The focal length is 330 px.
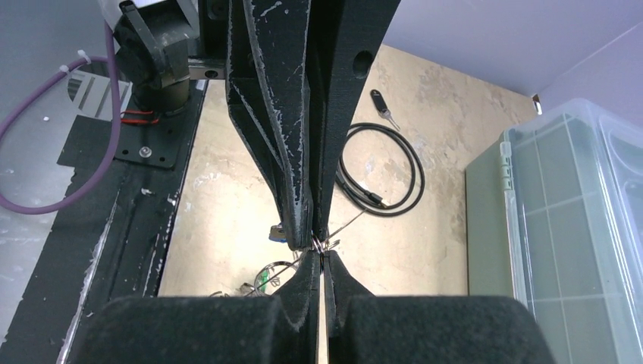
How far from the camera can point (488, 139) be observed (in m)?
0.657

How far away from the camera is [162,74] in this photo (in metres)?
0.319

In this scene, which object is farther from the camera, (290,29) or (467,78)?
(467,78)

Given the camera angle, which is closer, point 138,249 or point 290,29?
point 290,29

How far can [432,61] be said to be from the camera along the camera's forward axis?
0.710m

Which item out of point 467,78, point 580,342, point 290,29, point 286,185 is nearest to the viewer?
point 290,29

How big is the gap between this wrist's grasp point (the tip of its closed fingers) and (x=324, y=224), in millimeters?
11

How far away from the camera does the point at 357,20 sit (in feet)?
0.344

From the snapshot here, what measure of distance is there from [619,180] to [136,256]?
21.51 inches

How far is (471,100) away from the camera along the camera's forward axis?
68.7 cm

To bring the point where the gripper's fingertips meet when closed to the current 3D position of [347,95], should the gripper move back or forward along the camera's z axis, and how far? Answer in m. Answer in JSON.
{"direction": "back", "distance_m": 0.028}

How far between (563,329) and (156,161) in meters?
0.492

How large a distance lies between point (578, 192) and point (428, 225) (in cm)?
20.0

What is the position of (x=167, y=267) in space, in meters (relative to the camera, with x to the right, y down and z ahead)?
(-0.178, 0.090, 0.364)

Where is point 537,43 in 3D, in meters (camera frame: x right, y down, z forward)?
(0.434, -0.295, 0.671)

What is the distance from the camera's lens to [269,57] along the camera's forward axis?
0.335 ft

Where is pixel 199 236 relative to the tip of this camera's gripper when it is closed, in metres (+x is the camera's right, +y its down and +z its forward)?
(-0.150, 0.033, 0.240)

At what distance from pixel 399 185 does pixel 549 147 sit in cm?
20.9

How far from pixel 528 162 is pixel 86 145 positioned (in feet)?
1.849

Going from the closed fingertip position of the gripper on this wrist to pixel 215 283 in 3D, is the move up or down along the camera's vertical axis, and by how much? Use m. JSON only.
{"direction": "down", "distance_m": 0.085}

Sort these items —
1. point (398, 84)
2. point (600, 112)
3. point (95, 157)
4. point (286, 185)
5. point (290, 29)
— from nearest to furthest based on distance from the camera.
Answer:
point (290, 29) < point (286, 185) < point (95, 157) < point (600, 112) < point (398, 84)

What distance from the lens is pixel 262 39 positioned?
9.9 centimetres

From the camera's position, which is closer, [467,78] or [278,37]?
[278,37]

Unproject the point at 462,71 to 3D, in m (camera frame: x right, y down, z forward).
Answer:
(0.304, -0.258, 0.736)

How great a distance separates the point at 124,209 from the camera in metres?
0.366

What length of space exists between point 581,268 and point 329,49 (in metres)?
0.384

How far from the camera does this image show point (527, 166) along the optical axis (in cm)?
45.4
